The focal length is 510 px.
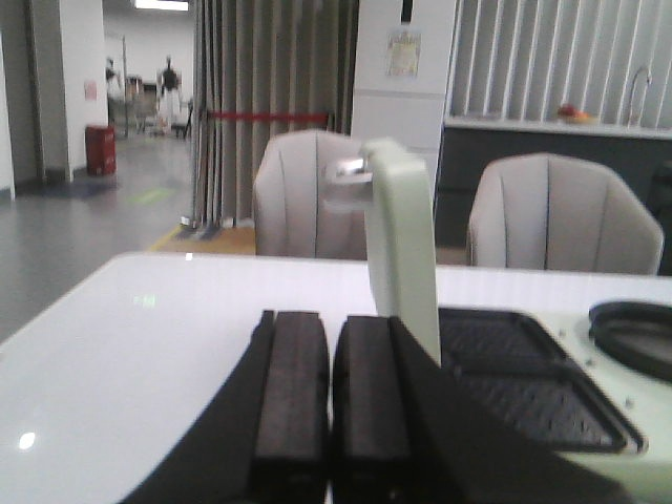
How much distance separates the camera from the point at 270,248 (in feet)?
5.41

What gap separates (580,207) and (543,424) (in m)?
1.11

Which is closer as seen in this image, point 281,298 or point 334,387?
point 334,387

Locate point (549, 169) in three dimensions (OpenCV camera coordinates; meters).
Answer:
(0.579, -0.161, 1.409)

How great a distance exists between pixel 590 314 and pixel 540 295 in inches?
11.47

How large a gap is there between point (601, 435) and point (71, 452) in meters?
0.40

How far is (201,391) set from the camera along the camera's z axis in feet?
1.65

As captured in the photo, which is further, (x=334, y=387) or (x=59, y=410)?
(x=59, y=410)

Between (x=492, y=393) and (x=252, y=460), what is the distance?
391 millimetres

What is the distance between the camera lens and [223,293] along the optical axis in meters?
0.74

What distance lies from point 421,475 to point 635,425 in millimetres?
387

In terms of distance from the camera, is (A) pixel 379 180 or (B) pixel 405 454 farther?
(A) pixel 379 180

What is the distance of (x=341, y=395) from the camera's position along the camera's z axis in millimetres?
92

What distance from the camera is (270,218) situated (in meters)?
1.64

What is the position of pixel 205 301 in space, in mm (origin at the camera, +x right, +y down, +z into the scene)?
(-182, 101, 712)

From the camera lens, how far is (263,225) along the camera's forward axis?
1624mm

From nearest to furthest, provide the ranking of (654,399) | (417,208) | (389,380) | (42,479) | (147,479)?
(147,479) < (389,380) < (417,208) < (42,479) < (654,399)

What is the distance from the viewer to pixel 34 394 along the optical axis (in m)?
0.48

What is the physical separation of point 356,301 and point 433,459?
0.68 metres

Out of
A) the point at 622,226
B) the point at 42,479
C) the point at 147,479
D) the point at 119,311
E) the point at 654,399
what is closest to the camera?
the point at 147,479

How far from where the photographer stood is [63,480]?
0.38 metres

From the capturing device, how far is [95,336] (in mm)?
599

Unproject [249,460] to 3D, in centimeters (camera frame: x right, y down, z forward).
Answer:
(-1.2, 3.1, 6.9)
